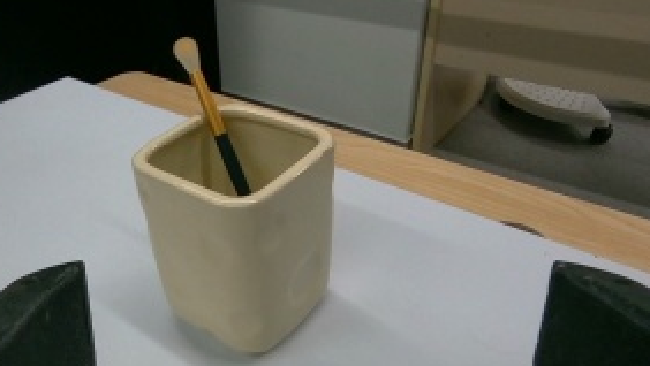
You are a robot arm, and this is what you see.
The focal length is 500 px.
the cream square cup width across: 9.2cm.
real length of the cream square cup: 13.0cm.
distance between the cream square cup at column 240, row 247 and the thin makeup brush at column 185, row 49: 11.9cm.
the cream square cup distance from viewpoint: 21.8cm.
